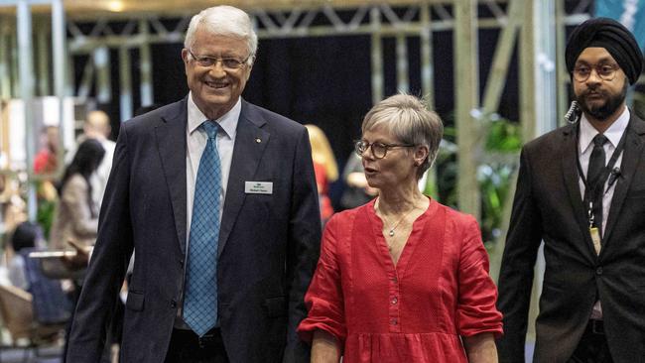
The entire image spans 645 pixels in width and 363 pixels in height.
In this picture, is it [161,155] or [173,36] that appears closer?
[161,155]

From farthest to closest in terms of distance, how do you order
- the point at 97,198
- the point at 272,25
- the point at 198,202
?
the point at 272,25
the point at 97,198
the point at 198,202

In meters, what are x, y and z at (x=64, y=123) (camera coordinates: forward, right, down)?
(19.38, -2.02, -0.45)

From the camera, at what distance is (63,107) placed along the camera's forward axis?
19082mm

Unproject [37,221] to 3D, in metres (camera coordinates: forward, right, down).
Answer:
(21.43, -2.47, 0.35)

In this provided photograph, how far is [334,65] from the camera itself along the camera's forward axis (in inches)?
972

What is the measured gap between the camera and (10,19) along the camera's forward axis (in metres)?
23.1

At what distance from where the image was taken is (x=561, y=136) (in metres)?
7.93

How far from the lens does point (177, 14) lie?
23.3 meters

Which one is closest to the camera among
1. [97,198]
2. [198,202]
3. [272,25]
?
[198,202]

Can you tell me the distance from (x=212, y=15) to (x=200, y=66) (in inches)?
5.7

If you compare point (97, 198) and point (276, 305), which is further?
point (97, 198)

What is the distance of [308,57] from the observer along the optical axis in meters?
24.8

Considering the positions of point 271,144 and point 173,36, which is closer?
point 271,144

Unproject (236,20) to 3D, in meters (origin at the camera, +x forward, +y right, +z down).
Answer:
(6.78, -0.23, -0.44)

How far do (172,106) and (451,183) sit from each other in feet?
51.1

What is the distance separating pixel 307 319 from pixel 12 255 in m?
13.4

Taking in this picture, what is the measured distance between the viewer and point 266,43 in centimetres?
2475

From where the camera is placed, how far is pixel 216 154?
6906 millimetres

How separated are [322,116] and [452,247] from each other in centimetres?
1839

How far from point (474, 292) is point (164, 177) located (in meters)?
0.92

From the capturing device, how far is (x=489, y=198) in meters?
20.3

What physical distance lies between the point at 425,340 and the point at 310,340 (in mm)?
357
